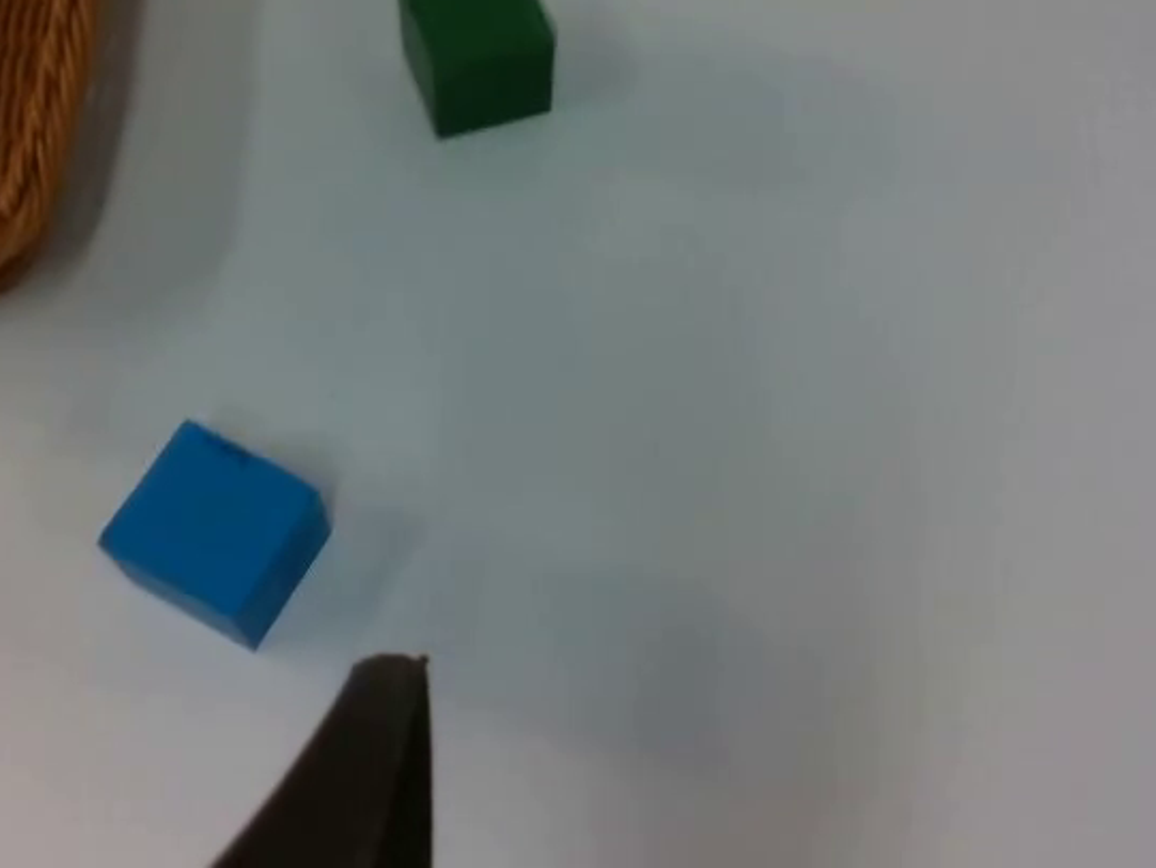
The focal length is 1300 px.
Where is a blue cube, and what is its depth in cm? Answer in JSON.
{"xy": [214, 529], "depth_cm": 40.2}
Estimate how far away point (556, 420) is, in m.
0.47
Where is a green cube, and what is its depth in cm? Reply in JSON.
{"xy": [475, 35], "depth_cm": 48.0}
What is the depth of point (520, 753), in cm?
41.8
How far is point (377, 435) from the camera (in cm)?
46.5
